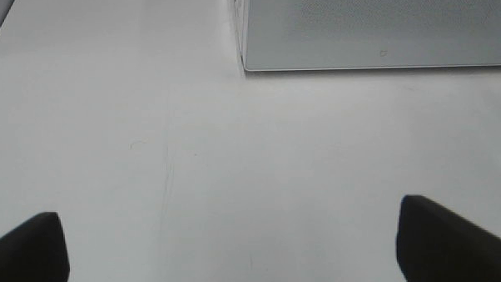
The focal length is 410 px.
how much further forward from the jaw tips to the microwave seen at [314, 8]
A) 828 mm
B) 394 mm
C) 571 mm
B) 394 mm
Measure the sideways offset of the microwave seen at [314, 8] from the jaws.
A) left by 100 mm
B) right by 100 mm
B) right by 100 mm
